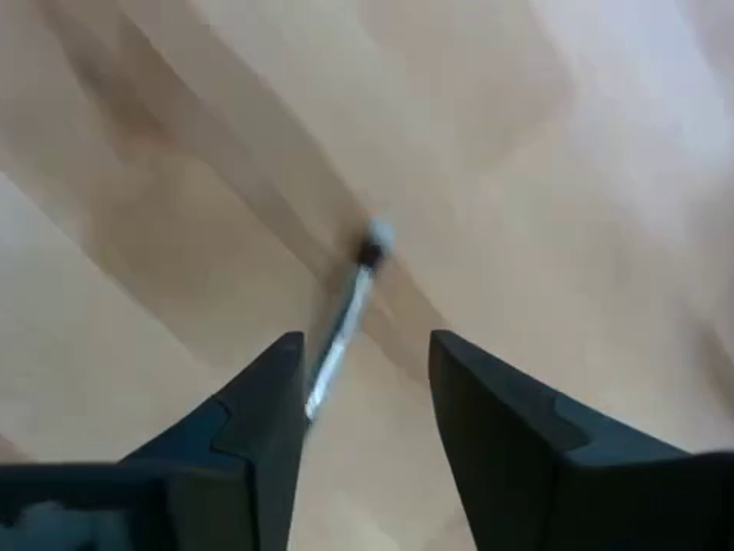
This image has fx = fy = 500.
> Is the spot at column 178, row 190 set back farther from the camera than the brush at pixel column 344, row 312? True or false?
False.
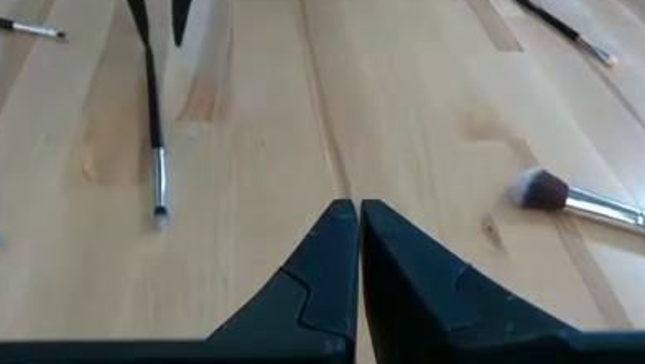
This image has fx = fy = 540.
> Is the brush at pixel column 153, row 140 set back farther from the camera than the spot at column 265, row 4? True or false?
False.
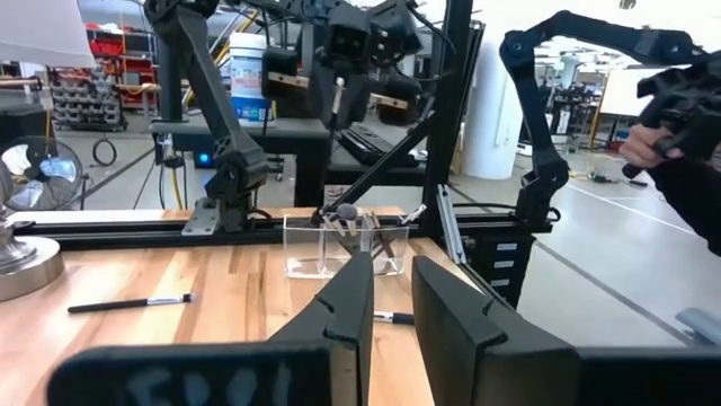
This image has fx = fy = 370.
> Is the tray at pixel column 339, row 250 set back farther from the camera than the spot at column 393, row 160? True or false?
False.
